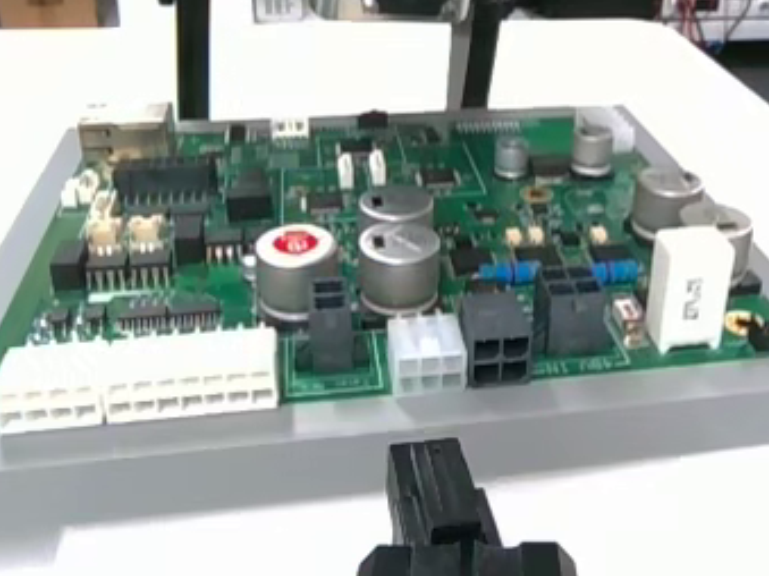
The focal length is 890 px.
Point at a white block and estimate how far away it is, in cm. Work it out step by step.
Location: (690, 280)
Opposite edges: (683, 346), (696, 228)
Span in the image = √((696 − 683)² + (346 − 228)²) = 119 px
Actual span ≈ 2.6 cm
Distance from the camera = focal length × actual span ÷ span in the image = 890 × 2.6 ÷ 119 = 19.4 cm
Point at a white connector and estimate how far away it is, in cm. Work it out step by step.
Location: (423, 350)
Opposite edges: (388, 358), (464, 349)
Span in the image = √((464 − 388)² + (358 − 349)²) = 77 px
Actual span ≈ 1.6 cm
Distance from the camera = focal length × actual span ÷ span in the image = 890 × 1.6 ÷ 77 = 18.5 cm
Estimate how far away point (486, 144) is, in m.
0.300
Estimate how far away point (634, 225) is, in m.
0.245
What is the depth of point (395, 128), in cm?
30.9
